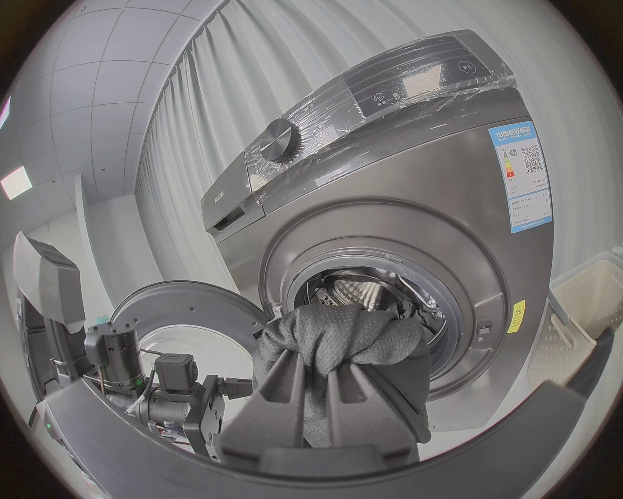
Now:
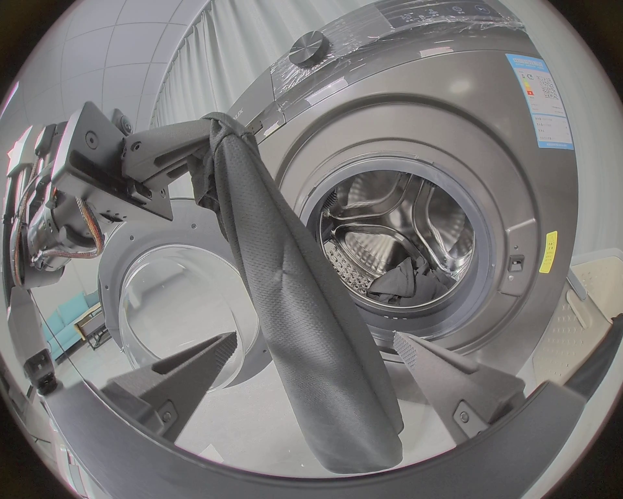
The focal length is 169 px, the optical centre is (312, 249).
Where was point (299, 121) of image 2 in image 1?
[277, 216]
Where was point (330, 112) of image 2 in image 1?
[304, 211]
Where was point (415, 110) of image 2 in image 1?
[384, 211]
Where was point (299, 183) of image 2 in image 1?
[283, 268]
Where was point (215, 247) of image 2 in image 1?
[215, 325]
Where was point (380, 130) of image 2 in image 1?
[352, 228]
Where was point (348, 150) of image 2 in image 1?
[324, 244]
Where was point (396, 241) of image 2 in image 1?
[382, 286]
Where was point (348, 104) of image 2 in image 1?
[321, 205]
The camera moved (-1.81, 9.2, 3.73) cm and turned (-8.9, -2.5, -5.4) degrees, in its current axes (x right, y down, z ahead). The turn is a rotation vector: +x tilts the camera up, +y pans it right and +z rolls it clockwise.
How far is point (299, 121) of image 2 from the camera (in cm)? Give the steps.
In image 1: (277, 216)
Lens distortion: too large to triangulate
Depth by eye ≈ 21.2 cm
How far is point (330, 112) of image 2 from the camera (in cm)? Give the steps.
In image 1: (304, 211)
Lens distortion: too large to triangulate
Depth by eye ≈ 18.6 cm
